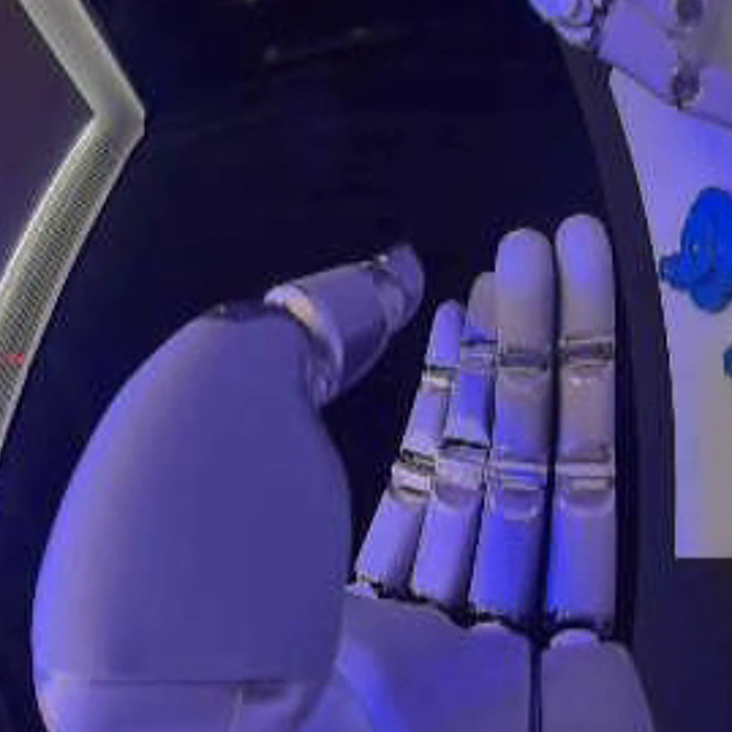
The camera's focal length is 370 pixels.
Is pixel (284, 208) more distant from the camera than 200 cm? Nope
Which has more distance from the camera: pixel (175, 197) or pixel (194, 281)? pixel (175, 197)
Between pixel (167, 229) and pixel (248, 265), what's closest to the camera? pixel (248, 265)
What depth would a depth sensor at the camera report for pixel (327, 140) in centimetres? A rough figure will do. 95
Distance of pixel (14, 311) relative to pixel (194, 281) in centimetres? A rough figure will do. 90
